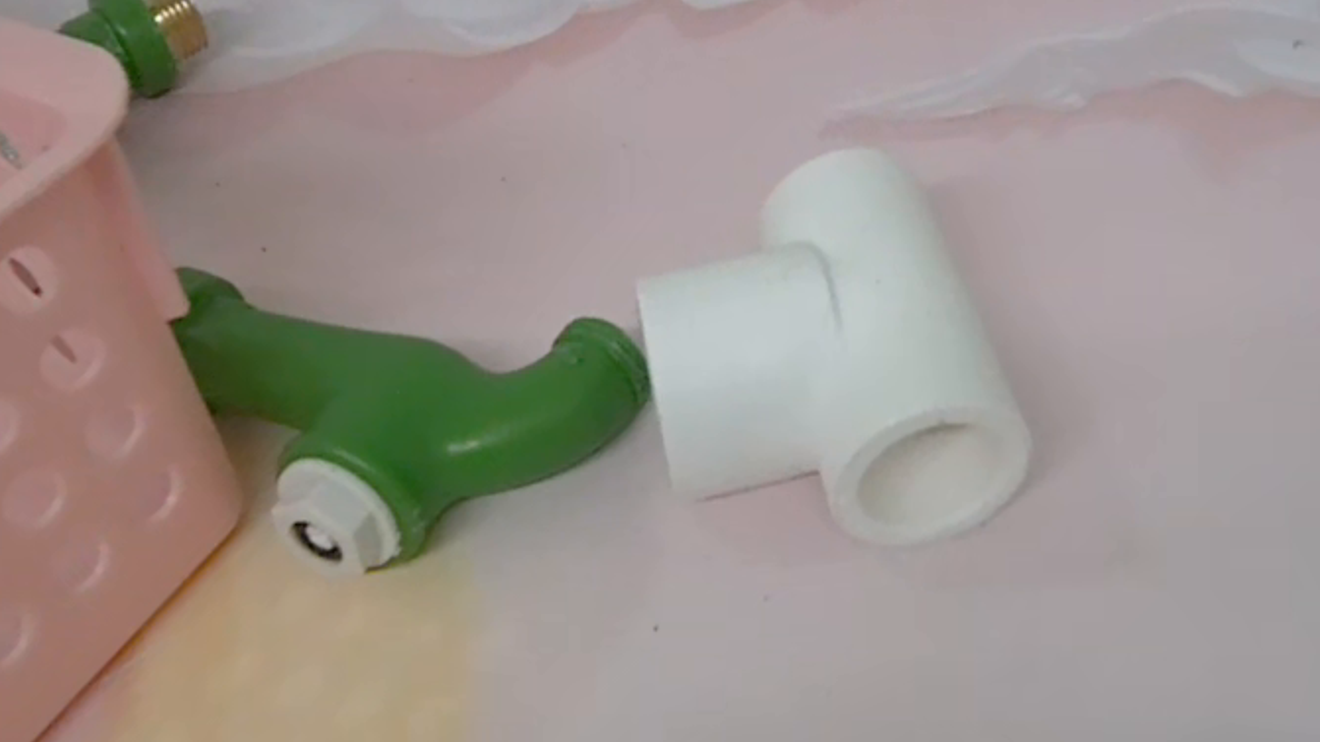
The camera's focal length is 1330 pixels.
1. If the camera were centred on the white fitting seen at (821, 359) and should pan to centre the green tap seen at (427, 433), which pan direction would be an error, right or left?
Right
2. In image pixel coordinates, with x growing rightward, does the green tap have a smaller x value than the white fitting?
Yes
